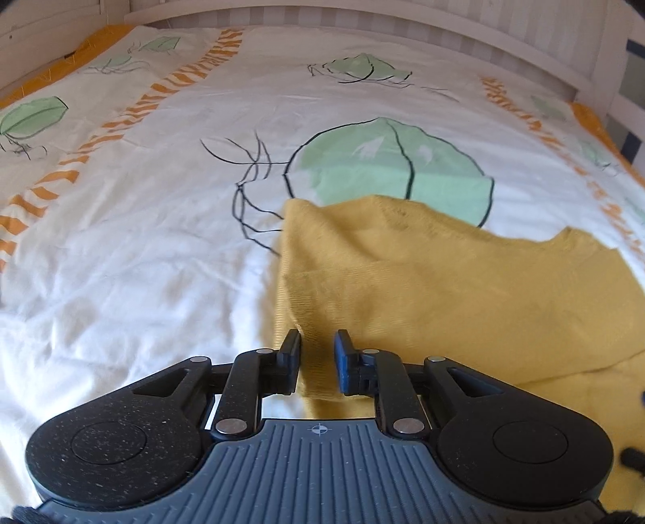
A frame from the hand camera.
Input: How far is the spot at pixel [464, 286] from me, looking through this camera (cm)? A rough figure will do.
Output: 19 centimetres or so.
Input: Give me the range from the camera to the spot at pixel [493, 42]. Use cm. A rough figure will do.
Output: 65 centimetres, roughly.
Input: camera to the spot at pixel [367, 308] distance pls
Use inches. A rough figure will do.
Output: Roughly 7 inches.
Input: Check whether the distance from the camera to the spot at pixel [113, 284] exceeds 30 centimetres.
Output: no
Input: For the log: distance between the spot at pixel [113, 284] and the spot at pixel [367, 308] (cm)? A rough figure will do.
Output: 17 centimetres
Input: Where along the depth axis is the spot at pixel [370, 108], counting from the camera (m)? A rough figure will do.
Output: Its depth is about 0.42 metres.
